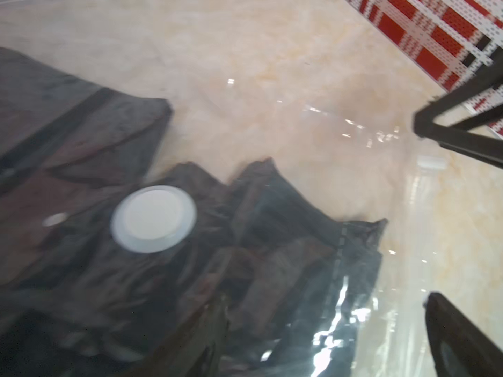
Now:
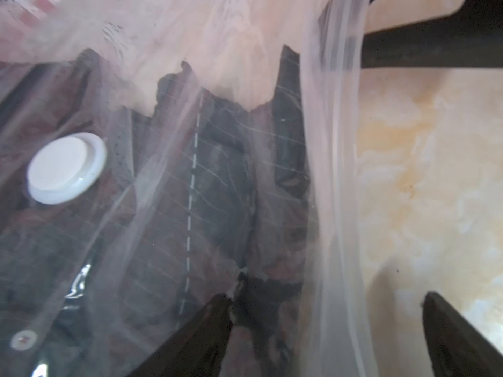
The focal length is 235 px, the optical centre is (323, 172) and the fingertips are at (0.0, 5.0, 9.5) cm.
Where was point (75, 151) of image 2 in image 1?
[174, 207]
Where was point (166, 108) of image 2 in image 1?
[258, 190]
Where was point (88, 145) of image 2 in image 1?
[184, 204]
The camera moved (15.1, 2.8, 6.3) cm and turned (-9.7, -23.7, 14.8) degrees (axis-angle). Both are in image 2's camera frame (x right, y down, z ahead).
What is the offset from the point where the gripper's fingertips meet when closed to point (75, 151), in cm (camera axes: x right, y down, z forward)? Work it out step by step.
In image 1: (174, 207)
Lens distortion: small
With the camera's turn undone = (174, 207) rotated by (9.7, 23.7, -14.8) degrees = (294, 184)
Disparity in x = 294 - 75 = 219 px
Pixels from centre = 294 - 323 = -29 px
Depth = (focal length * move right - pixels from centre * move ahead) / disparity = (235 * 15.1 - (-29) * 6.3) / 219 = (3548.5 - (-182.7)) / 219 = 3731.2 / 219 = 17.0 cm
Right of the camera: about -18.1 cm
Down from the camera: about -1.4 cm
Offset = (right, down, depth) - fingertips = (-18.1, -1.4, 17.0) - (0.0, 5.0, 9.5) = (-18.1, -6.4, 7.5) cm
Between the fingers? no
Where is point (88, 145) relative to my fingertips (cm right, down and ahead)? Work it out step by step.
In image 1: (184, 204)
Lens distortion: small
With the camera's turn undone = (184, 204) rotated by (9.7, 23.7, -14.8) degrees = (301, 180)
Disparity in x = 301 - 88 = 213 px
Pixels from centre = 301 - 323 = -22 px
Depth = (focal length * move right - pixels from centre * move ahead) / disparity = (235 * 15.1 - (-22) * 6.3) / 213 = (3548.5 - (-138.6)) / 213 = 3687.1 / 213 = 17.3 cm
Right of the camera = (x - centre x) * depth / focal length = (88 - 323) * 17.3 / 235 = -17.3 cm
Down from the camera = (y - centre y) * depth / focal length = (145 - 172) * 17.3 / 235 = -2.0 cm
Offset = (right, down, depth) - fingertips = (-17.3, -2.0, 17.3) - (0.0, 5.0, 9.5) = (-17.3, -7.0, 7.8) cm
Between the fingers? no
